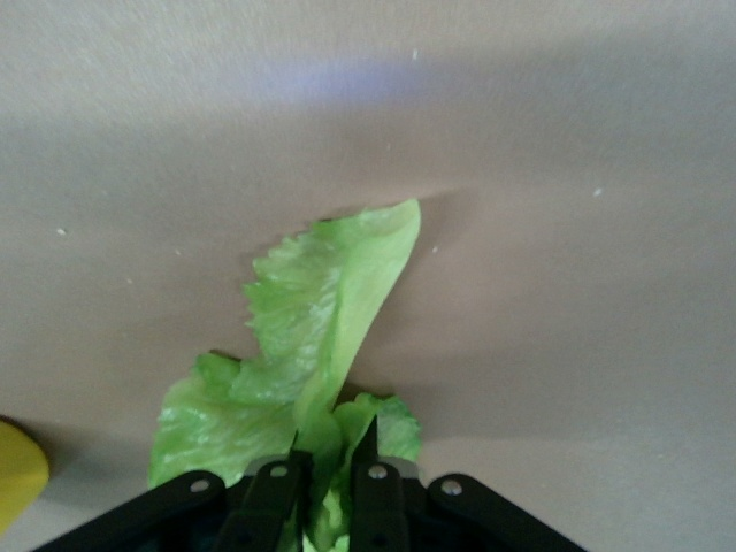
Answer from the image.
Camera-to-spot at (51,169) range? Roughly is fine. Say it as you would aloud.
Thirteen centimetres

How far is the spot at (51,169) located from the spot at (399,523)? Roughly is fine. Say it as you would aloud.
Fourteen centimetres

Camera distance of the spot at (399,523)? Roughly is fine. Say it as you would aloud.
Nine centimetres

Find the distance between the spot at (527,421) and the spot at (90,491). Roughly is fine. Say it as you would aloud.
Nineteen centimetres

